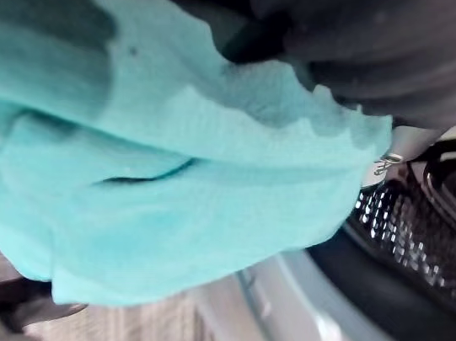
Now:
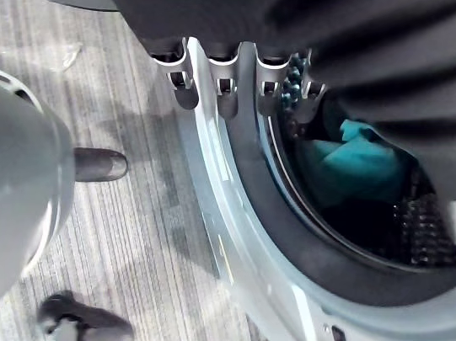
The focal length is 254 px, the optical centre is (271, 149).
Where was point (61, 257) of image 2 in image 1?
out of view
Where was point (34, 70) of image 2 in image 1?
out of view
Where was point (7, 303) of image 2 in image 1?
out of view
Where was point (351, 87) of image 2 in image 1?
on the gripper
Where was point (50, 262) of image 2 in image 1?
out of view
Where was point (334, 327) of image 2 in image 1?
out of view
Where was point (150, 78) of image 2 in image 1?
hidden
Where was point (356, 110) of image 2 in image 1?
on the gripper
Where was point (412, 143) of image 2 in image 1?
on the gripper
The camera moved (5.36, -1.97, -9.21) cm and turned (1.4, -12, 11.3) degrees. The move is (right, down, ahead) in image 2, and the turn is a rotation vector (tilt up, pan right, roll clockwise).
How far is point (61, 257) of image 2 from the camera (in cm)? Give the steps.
Match in image 1: out of view, so can't triangulate
Estimated depth: about 46.7 cm
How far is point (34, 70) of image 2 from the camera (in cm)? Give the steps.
Match in image 1: out of view, so can't triangulate
Estimated depth: about 46.6 cm
